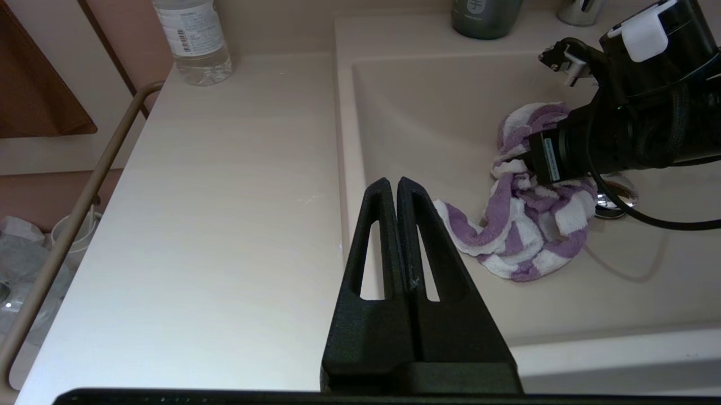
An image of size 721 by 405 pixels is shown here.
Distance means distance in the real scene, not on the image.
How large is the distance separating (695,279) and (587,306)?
4.54 inches

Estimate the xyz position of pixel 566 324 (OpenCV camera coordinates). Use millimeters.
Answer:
(189, 106, 330)

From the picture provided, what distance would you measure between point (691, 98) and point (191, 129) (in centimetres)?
44.5

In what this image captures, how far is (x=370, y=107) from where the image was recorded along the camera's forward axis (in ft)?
1.37

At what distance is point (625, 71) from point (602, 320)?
0.22 metres

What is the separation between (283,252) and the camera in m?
0.31

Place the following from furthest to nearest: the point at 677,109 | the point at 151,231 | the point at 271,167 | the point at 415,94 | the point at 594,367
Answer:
the point at 415,94
the point at 271,167
the point at 151,231
the point at 677,109
the point at 594,367

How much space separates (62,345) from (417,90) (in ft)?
1.33

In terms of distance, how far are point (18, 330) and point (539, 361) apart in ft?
1.31

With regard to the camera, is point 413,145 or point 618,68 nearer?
point 618,68

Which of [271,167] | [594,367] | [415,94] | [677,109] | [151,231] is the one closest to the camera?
[594,367]

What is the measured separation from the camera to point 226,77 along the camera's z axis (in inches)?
18.81

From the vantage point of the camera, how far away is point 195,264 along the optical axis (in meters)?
0.30

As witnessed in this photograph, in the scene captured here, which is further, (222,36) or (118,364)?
(222,36)

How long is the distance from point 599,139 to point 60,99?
69.1 centimetres

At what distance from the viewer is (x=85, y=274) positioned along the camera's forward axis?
29.9 centimetres

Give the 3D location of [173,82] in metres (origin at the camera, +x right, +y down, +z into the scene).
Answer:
(-0.242, -0.164, 0.470)

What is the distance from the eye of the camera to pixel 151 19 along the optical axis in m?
0.48

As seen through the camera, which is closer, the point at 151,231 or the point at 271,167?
the point at 151,231

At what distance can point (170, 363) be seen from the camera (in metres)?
0.26

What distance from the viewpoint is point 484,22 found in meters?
0.41

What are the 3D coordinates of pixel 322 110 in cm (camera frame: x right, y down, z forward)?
(-4.5, -11.8, 43.8)

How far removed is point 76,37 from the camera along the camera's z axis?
47.4cm
